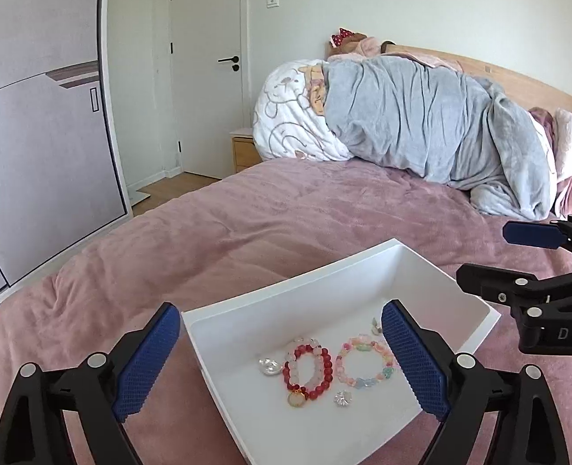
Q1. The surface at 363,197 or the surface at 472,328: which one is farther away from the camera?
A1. The surface at 363,197.

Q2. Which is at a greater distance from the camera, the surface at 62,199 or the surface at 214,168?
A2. The surface at 214,168.

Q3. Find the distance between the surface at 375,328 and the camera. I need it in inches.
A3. About 13.5 inches.

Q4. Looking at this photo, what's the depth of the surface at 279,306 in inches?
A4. About 10.7 inches.

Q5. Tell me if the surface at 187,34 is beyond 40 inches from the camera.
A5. Yep.

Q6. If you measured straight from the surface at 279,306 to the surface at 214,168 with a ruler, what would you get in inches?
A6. About 85.4 inches.

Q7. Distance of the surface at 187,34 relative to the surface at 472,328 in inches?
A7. About 97.6 inches.

